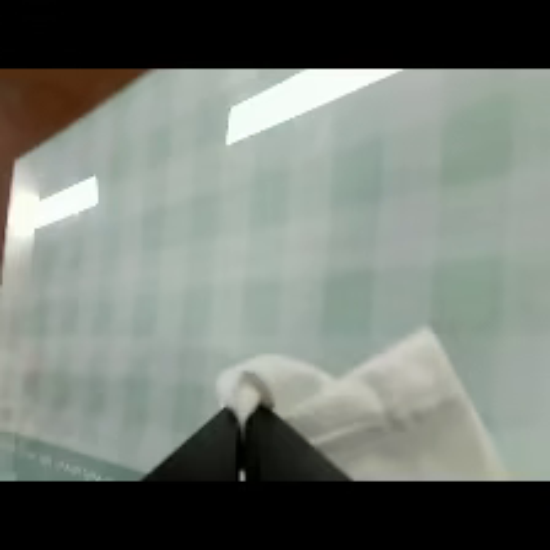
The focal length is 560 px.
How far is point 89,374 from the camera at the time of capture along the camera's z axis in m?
0.590

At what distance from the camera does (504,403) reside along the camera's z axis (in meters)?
0.271

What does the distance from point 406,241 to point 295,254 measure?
86mm

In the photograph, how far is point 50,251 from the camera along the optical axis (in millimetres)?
704

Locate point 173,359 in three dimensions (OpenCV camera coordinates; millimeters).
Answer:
(-56, 46, 479)

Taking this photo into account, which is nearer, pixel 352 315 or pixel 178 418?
pixel 352 315

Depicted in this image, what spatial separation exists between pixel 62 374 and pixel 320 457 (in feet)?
1.780

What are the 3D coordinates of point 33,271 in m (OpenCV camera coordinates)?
(-0.271, -0.045, 0.742)

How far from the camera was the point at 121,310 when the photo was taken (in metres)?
0.554

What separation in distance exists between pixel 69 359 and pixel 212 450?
515mm

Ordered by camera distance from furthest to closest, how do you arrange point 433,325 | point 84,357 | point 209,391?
point 84,357 > point 209,391 > point 433,325

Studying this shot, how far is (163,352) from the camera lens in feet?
1.614

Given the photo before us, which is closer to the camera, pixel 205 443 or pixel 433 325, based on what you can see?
pixel 205 443

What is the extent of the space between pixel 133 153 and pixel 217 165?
14.8cm

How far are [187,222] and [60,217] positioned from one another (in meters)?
0.279

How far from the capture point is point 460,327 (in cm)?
28.9

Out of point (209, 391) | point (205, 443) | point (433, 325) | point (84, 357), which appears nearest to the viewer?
point (205, 443)

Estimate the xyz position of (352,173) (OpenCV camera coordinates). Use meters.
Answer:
(0.069, -0.081, 0.344)

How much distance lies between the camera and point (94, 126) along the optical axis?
644 mm

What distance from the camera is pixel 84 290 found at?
0.619 meters

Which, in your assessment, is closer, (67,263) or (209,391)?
(209,391)

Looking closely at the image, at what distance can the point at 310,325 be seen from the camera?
366mm

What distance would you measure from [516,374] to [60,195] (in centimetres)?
58.5
